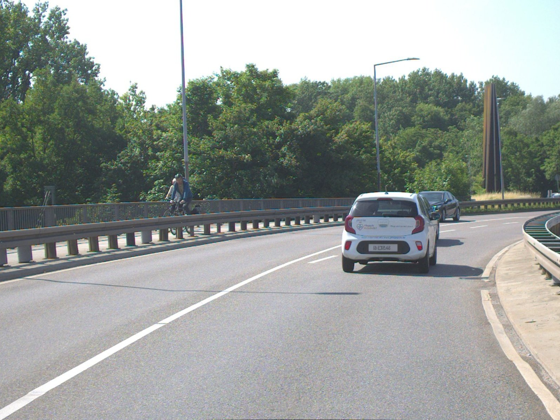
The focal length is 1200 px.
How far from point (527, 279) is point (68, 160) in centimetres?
6158

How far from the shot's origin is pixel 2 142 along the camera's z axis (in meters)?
78.2

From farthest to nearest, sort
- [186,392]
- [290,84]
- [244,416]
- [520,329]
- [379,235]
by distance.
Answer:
1. [290,84]
2. [379,235]
3. [520,329]
4. [186,392]
5. [244,416]

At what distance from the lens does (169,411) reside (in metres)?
8.18

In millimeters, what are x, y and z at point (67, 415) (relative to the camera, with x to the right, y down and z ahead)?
(-1416, 1361, 7999)

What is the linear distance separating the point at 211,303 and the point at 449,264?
9.73 m

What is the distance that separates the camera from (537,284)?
17782 mm

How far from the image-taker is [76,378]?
9558 millimetres

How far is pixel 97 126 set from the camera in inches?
3016

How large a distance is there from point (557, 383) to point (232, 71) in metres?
65.0

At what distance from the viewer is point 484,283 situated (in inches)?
756

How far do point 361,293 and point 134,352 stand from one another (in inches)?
273

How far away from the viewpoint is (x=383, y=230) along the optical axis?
840 inches

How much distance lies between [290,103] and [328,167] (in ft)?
20.4

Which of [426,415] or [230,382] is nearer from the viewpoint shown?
[426,415]

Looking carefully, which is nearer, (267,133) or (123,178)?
(267,133)

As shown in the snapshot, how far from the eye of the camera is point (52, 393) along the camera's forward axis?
8.83 meters

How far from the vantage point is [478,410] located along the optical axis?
829cm

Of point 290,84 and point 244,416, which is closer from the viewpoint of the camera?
point 244,416

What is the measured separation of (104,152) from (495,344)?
66356 millimetres

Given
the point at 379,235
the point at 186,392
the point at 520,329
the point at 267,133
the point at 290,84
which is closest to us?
the point at 186,392

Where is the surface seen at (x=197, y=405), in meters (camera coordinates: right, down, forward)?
(-0.57, 1.36, 8.38)

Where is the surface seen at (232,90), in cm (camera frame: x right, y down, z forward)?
(-281, -714, 7191)
